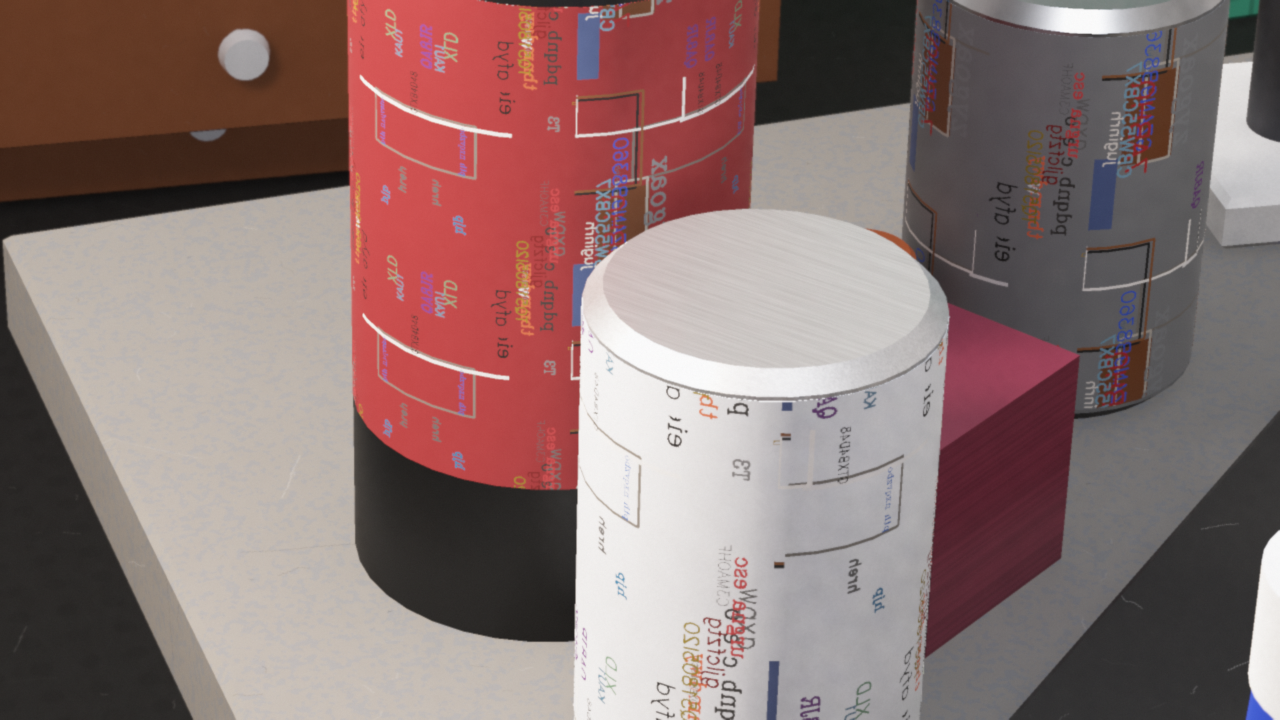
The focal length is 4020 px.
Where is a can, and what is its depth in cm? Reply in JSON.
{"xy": [757, 472], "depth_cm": 78.6}
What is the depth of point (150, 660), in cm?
197.6
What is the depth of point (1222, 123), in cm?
108.8
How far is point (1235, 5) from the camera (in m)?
2.639
